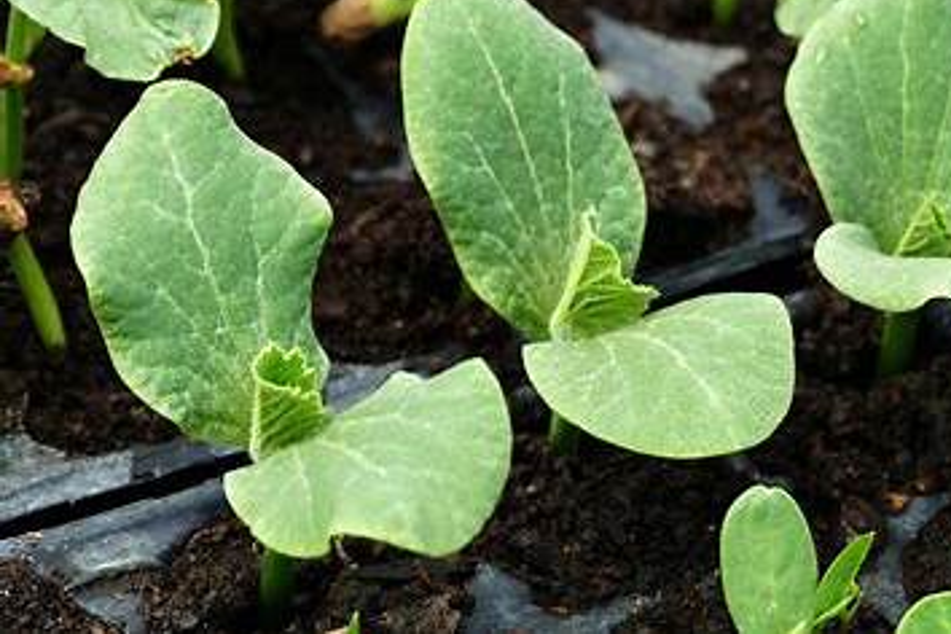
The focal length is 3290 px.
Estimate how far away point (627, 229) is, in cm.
45.6
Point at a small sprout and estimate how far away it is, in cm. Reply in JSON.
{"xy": [576, 235], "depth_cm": 45.4}
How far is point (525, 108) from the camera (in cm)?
45.1
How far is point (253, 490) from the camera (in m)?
0.404
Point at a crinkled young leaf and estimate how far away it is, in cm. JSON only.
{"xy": [197, 259], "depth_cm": 42.7}
